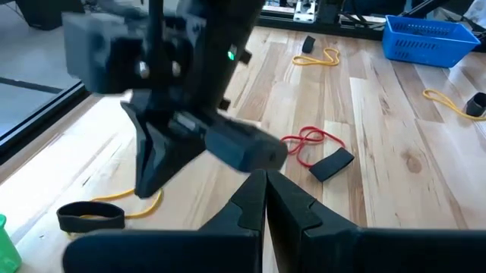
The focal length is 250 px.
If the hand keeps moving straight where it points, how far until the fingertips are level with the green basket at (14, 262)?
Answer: 54 mm.
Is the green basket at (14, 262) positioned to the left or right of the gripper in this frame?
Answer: Left.
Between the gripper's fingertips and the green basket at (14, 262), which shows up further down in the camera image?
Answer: The green basket at (14, 262).
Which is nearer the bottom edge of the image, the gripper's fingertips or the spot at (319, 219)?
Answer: The spot at (319, 219).
